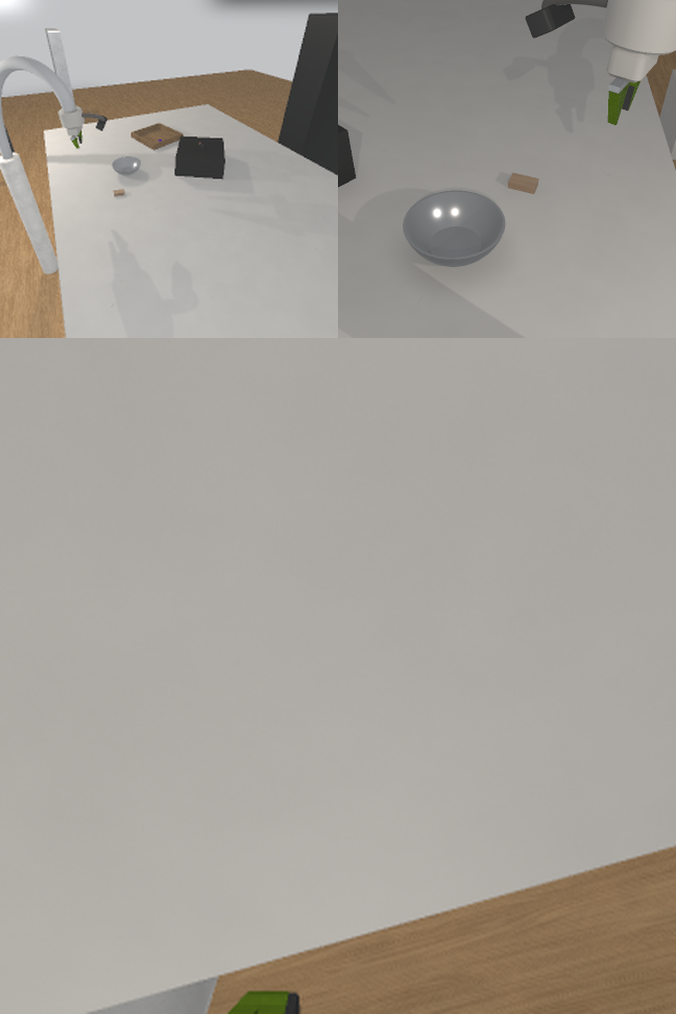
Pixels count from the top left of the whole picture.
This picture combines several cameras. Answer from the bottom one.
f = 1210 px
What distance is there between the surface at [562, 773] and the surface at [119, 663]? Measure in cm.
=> Approx. 11.7 cm.
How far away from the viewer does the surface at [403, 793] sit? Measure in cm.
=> Approx. 32.4 cm.
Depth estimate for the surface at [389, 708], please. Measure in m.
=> Approx. 0.310 m.
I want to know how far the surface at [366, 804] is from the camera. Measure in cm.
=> Approx. 32.8 cm.
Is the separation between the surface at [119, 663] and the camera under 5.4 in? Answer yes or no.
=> No.
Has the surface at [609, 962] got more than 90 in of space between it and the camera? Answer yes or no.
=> No.
